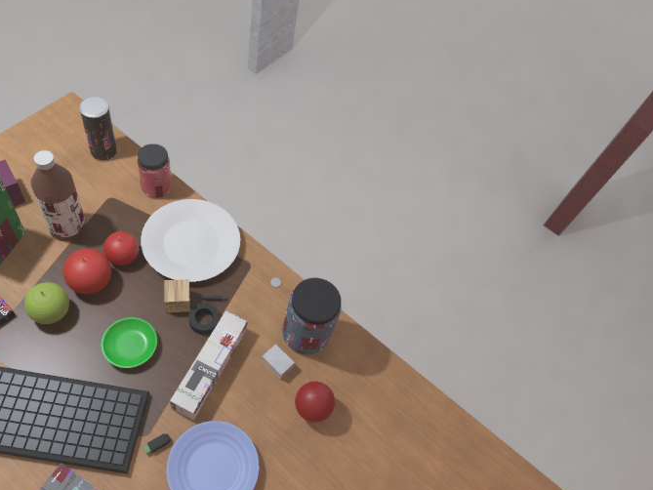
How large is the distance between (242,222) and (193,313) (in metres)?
1.283

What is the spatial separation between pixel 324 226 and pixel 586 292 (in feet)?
3.462

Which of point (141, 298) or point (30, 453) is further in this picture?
point (141, 298)

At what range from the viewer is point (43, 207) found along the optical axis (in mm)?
1039

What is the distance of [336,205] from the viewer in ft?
8.034

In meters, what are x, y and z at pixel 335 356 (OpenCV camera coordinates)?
(0.015, 0.201, 1.093)

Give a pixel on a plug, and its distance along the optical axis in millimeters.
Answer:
(157, 443), 951 millimeters

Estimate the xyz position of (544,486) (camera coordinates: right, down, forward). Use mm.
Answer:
(364, 405, 1032)

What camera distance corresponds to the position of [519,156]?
276.0cm

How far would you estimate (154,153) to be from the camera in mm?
1139

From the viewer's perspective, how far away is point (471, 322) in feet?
7.425

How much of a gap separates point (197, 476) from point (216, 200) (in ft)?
5.049

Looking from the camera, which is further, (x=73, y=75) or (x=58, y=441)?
(x=73, y=75)

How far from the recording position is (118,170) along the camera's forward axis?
4.041ft

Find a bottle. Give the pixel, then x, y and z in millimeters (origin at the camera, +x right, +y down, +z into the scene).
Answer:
(58, 198), at (-457, -79, 1018)

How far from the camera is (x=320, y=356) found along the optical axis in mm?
1089

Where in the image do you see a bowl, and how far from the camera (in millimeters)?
(129,343), 1038 millimeters

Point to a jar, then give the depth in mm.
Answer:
(311,315), 976 mm

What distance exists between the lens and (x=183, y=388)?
97.6 cm

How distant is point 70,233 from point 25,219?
106mm
